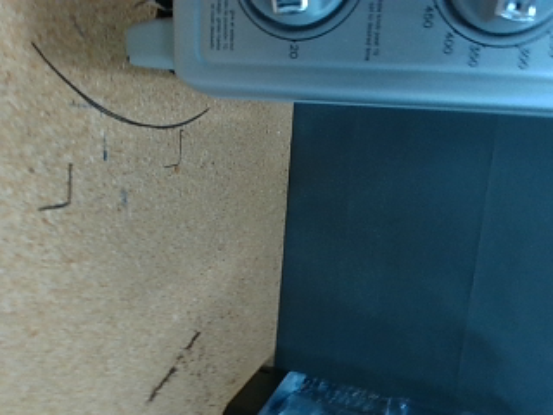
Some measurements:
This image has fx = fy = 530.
Depth estimate for the spot at pixel (299, 111), please. Use inches. Just the number.
21.2
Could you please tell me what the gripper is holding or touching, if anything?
Nothing that can be clearly seen
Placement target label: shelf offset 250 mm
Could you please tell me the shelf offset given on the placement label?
250 mm
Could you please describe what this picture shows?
A silver appliance with control dials, which looks like a toaster oven, is seen beside a large dark panel and a speckled tan surface with some dark marks or thin strands on it.
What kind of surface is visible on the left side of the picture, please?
It is a speckled tan surface that looks like cork or particle board.
